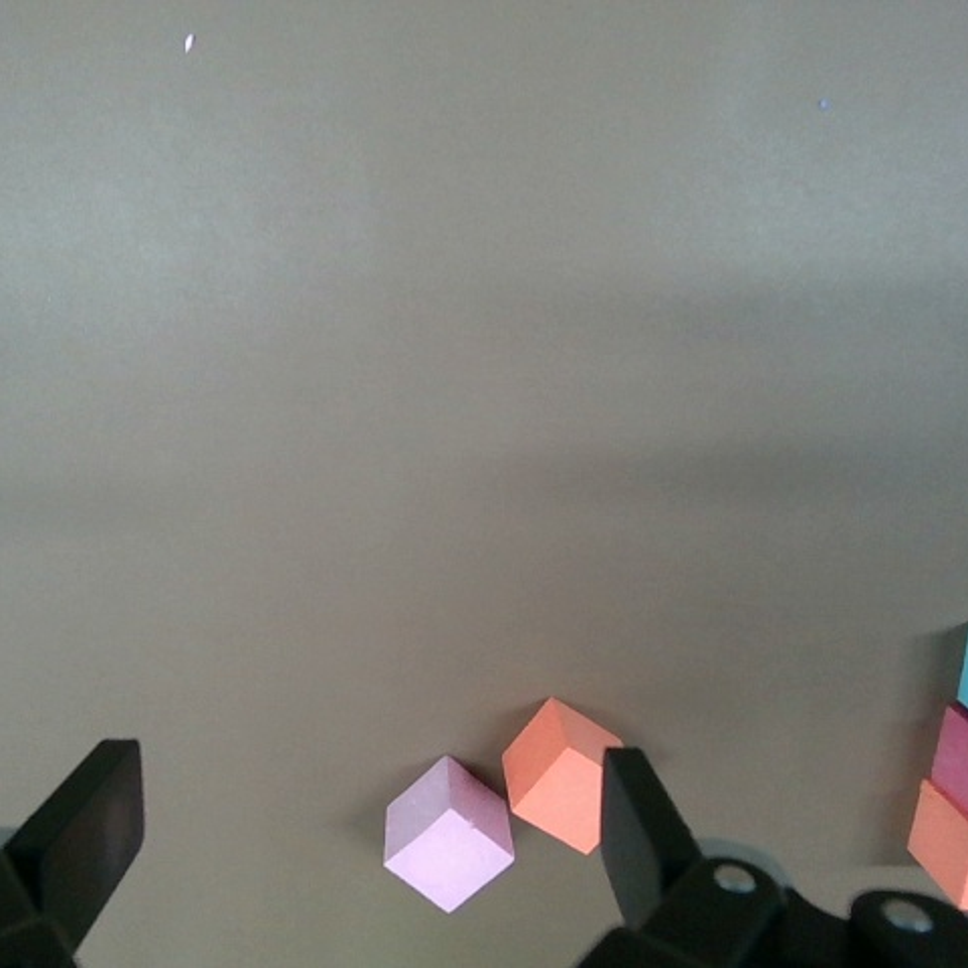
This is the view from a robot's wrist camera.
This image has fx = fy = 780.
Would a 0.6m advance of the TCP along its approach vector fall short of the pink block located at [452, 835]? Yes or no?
No.
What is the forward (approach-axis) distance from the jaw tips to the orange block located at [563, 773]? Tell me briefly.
0.316m ahead.
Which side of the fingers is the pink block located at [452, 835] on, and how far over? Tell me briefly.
0.030m to the right, roughly.
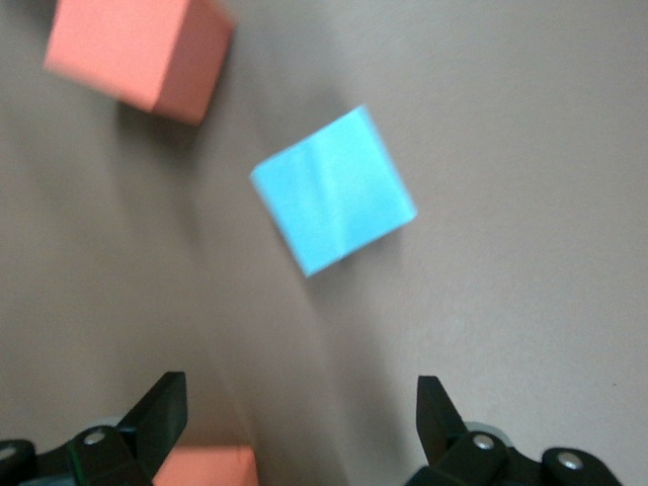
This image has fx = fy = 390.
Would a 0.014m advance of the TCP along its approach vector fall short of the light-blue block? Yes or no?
Yes.
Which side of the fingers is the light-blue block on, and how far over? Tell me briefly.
0.014m to the right, roughly.
